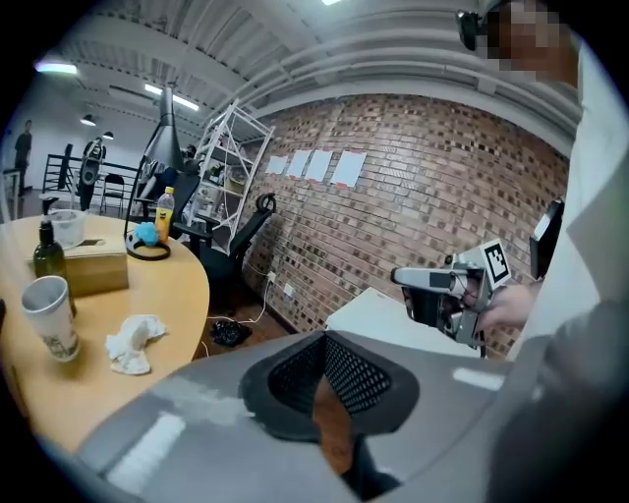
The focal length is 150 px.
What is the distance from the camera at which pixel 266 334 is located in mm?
1172

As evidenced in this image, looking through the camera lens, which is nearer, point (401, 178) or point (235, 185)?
point (401, 178)

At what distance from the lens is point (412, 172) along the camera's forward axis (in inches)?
32.30

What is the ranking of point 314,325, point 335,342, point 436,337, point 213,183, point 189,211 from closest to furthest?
1. point 335,342
2. point 436,337
3. point 314,325
4. point 189,211
5. point 213,183

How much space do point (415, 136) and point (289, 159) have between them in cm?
119.5

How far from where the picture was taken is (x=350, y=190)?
3.443ft

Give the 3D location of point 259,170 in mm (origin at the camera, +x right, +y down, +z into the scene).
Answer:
(-748, -1098, 1663)

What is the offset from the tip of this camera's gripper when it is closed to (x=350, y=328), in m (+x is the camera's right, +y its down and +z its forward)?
(0.085, 0.161, 0.302)

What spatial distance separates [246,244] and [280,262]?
1.459 ft

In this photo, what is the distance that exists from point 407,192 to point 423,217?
0.198 m

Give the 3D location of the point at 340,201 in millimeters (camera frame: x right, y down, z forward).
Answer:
(165, -418, 1087)

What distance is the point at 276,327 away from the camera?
1300 mm

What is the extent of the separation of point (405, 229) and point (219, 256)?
1399 millimetres

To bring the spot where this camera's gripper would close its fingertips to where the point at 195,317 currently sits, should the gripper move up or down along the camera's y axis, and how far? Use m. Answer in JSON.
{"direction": "down", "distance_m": 0.072}

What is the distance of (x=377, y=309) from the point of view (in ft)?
2.015

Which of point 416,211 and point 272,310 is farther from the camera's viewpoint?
point 272,310

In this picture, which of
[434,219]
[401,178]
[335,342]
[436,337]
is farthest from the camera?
[401,178]

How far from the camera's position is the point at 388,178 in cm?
90.3

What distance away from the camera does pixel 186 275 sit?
34.1cm

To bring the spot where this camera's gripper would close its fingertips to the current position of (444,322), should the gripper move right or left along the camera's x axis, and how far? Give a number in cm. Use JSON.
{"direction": "right", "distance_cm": 18.8}

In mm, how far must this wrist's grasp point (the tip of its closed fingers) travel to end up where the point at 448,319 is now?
203

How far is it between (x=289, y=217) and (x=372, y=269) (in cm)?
87.1

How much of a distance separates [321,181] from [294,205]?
13.23 inches

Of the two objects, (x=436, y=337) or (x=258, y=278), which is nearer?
(x=436, y=337)

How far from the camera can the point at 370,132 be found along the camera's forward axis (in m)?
0.969

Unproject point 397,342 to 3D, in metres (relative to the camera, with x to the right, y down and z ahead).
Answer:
(0.253, 0.277, 0.409)

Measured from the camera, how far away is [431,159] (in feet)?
2.450
